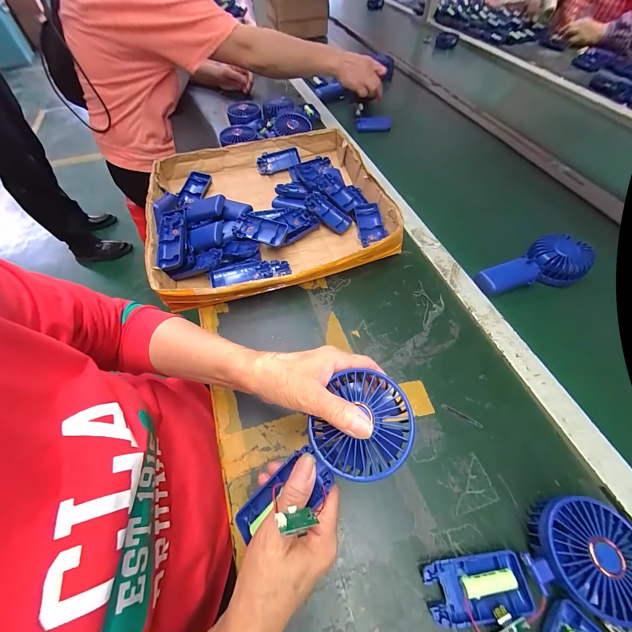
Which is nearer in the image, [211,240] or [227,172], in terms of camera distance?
[211,240]

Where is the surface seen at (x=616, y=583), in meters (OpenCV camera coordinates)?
(0.258, 0.230, 0.229)

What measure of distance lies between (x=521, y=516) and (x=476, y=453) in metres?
0.066

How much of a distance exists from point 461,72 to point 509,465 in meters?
1.546

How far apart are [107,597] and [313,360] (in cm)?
19.3

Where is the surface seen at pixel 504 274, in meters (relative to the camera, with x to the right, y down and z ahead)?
(0.309, -0.068, 0.437)

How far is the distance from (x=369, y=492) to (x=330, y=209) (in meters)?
0.455

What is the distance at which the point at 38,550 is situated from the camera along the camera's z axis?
6.10 inches

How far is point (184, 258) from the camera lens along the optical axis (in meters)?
0.435

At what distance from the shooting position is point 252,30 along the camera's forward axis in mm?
559

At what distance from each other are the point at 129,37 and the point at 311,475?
0.862 meters

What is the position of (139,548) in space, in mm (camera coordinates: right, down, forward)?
(-132, 174, 200)

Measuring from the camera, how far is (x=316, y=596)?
0.839ft

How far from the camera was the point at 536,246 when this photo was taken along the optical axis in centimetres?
44.7

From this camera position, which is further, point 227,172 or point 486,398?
point 227,172

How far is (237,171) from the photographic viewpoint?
1.933 ft

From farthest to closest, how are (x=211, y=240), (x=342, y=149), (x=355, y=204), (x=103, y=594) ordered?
(x=342, y=149), (x=355, y=204), (x=211, y=240), (x=103, y=594)

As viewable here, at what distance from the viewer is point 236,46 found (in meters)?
0.593

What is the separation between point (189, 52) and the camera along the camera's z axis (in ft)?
1.803

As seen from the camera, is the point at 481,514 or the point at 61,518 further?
the point at 481,514

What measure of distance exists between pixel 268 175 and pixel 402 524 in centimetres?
64.6

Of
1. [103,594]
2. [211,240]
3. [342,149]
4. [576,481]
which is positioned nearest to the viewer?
[103,594]

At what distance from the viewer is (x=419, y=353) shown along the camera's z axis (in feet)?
1.267
